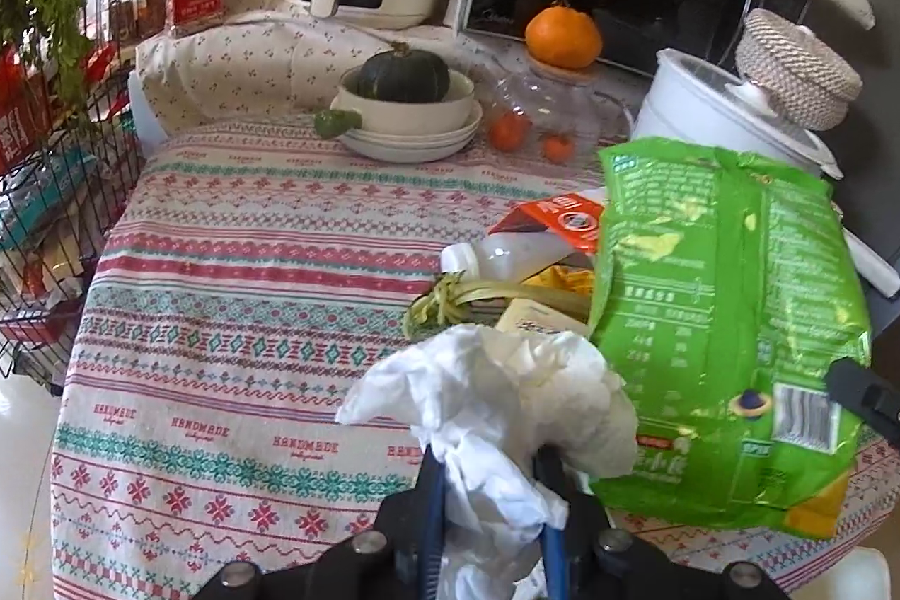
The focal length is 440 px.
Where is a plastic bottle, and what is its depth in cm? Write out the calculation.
Pixel: (502, 257)
Edges: (440, 258), (567, 256)
Span in pixels = sqrt((567 - 440)**2 + (258 - 256)**2) = 127 px
Actual span ~ 9.6 cm
Depth = focal length * actual span / span in pixels = 440 * 9.6 / 127 = 33.3 cm
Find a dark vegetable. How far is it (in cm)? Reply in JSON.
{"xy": [400, 76], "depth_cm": 37.4}
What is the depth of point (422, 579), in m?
0.072
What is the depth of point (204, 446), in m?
0.214
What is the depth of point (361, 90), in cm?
37.9
